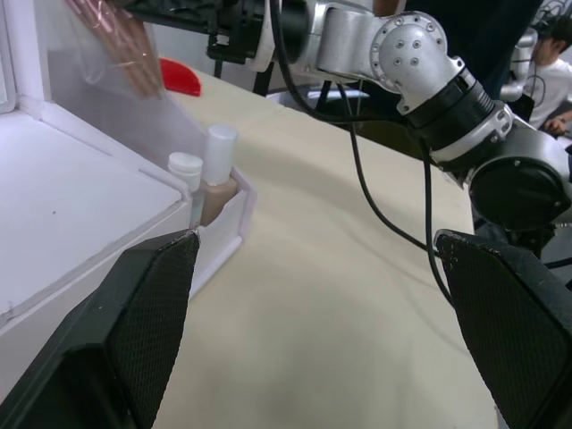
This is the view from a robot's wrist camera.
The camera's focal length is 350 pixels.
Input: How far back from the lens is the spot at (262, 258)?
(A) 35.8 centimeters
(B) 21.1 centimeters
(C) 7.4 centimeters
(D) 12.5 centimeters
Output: (A) 35.8 centimeters
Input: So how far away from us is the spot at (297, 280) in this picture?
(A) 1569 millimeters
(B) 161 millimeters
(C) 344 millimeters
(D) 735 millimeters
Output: (C) 344 millimeters
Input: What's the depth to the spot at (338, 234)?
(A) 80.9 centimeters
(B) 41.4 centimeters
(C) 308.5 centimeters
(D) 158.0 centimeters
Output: (B) 41.4 centimeters
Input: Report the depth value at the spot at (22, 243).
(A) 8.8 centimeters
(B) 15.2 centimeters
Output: (B) 15.2 centimeters
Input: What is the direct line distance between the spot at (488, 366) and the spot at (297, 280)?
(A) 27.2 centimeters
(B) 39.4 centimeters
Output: (A) 27.2 centimeters
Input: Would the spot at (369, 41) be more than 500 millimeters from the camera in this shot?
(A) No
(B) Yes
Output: (A) No
